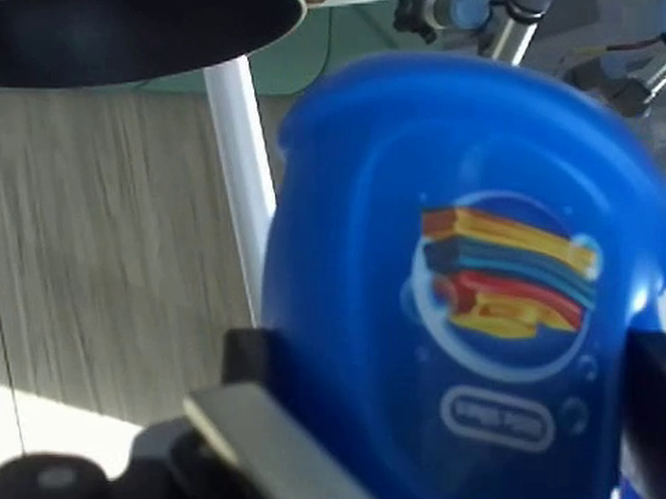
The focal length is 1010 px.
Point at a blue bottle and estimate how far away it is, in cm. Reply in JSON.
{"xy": [471, 250], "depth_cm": 14.9}
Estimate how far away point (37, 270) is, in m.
2.656
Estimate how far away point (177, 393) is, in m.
2.975
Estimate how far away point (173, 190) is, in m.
3.106
